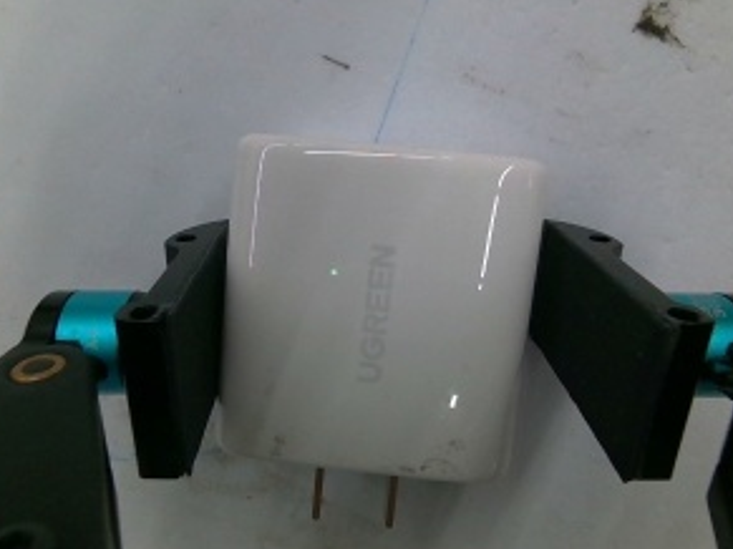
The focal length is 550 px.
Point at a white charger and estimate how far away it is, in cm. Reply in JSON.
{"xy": [386, 235], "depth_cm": 7.8}
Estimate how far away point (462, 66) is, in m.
0.10
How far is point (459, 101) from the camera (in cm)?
10.1
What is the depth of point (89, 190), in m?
0.11
